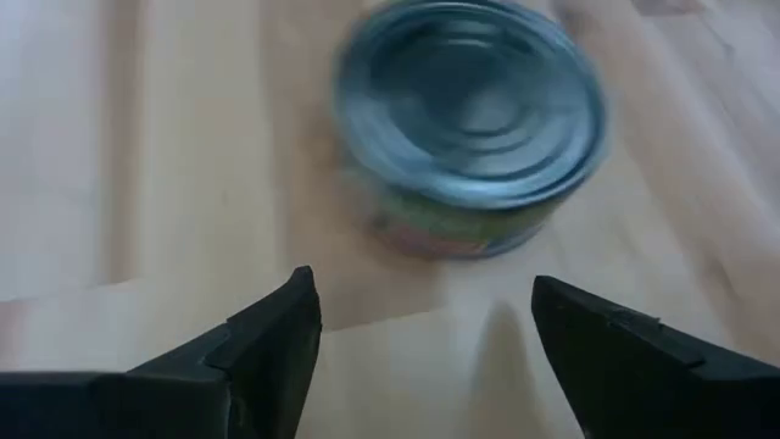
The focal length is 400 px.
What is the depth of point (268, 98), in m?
0.148
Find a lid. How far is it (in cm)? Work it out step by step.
Position in the image: (469, 104)
Edge pixels: (335, 104), (602, 104)
Size in pixels = 602 - 335 = 267 px
Actual size ≈ 7.8 cm
Depth = focal length × actual size / size in pixels = 400 × 7.8 / 267 = 11.7 cm
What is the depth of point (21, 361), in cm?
10.5
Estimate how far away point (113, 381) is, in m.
0.039
